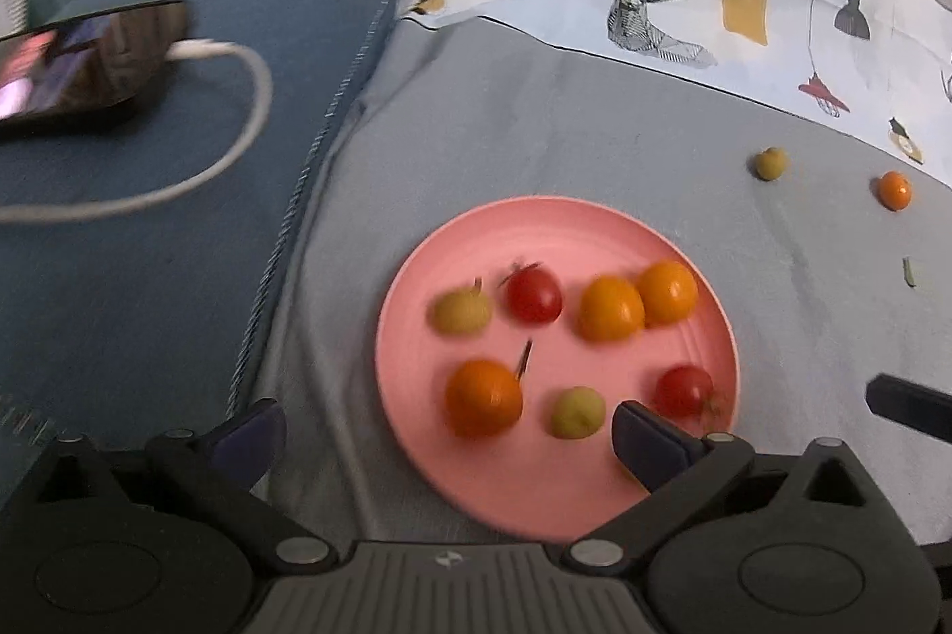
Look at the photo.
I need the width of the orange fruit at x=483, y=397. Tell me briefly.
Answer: Measured across, the orange fruit at x=483, y=397 comes to 3.6 cm.
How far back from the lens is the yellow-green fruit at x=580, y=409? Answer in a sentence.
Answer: Looking through the camera, the yellow-green fruit at x=580, y=409 is about 23.5 cm away.
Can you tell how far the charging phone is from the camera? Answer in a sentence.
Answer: As far as I can tell, the charging phone is 14.4 cm from the camera.
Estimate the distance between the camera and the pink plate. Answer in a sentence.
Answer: The distance from the camera to the pink plate comes out to 23.0 cm.
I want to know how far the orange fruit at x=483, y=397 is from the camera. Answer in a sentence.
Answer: The picture puts the orange fruit at x=483, y=397 at a depth of 22.5 cm.
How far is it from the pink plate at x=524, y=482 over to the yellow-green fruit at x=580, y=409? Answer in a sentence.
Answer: The distance of the pink plate at x=524, y=482 from the yellow-green fruit at x=580, y=409 is about 4.5 cm.
